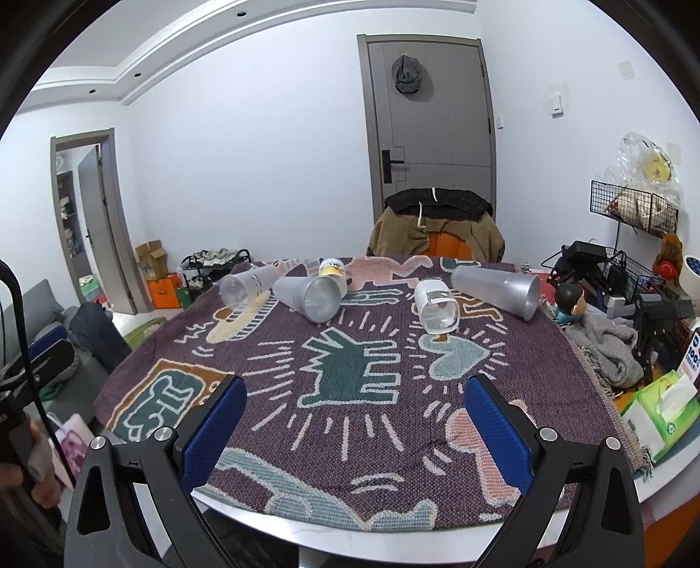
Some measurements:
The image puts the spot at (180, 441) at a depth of 6.1 centimetres.
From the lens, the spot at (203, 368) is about 38.3 centimetres away.
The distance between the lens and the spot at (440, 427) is 26.5 centimetres.
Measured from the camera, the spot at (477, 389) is 10.1 centimetres away.
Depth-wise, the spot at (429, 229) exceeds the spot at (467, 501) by 97.0 centimetres.
